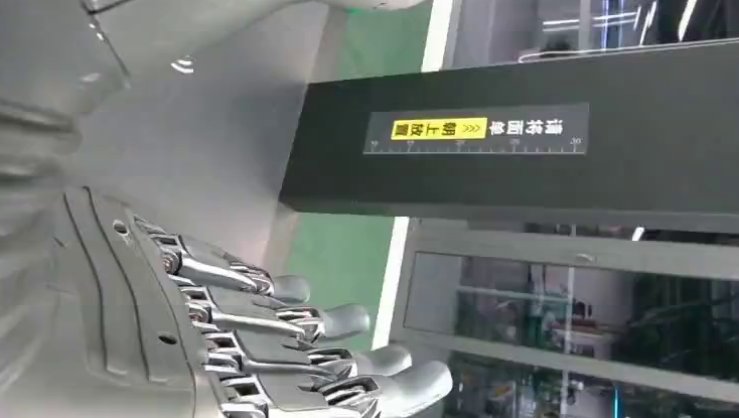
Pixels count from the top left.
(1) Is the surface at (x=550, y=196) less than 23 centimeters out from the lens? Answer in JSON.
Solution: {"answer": false}
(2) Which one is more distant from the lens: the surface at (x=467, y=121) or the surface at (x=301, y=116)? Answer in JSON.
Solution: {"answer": "surface at (x=301, y=116)"}
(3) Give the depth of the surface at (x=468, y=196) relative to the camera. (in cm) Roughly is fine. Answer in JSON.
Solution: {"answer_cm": 38}
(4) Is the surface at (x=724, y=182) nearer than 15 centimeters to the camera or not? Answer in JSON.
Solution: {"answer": false}
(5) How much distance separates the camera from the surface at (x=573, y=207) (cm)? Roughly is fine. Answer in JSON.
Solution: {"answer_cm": 35}
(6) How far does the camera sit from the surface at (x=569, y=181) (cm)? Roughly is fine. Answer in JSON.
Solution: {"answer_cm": 36}
